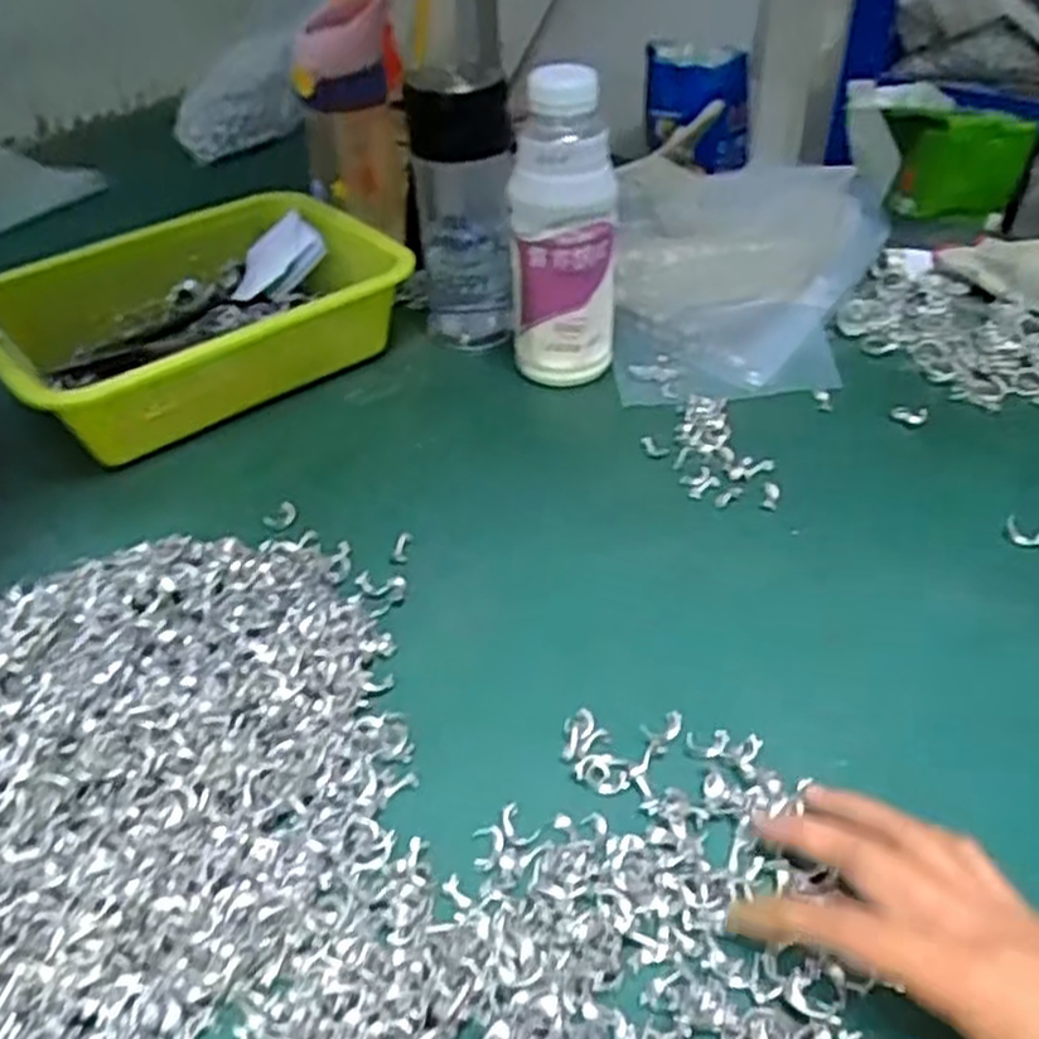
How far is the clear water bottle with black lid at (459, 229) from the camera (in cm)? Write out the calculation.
Endpoints: (455, 90), (483, 348)
Physical span ≈ 17.5 cm
Apparent span = √((483 - 455)² + (348 - 90)²) = 260 px
Focal length ≈ 910 px
Depth = focal length · physical span / apparent span = 910 · 17.5 / 260 = 61.2 cm
